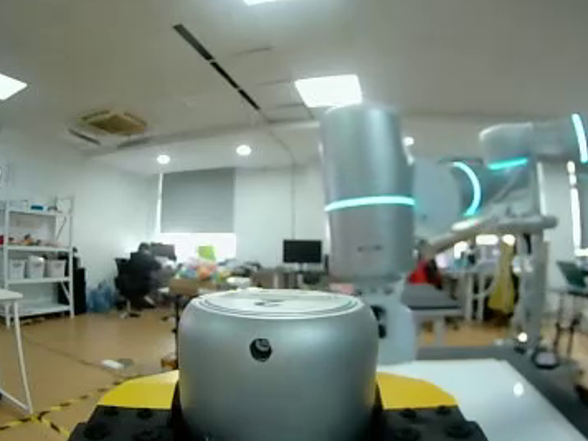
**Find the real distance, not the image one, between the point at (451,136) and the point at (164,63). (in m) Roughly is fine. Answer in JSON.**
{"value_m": 3.6}

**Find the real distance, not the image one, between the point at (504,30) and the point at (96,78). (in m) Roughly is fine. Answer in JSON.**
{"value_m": 3.6}

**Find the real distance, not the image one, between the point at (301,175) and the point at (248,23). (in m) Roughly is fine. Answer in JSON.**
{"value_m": 3.0}

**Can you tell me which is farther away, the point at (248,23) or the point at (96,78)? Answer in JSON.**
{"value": "point at (96,78)"}

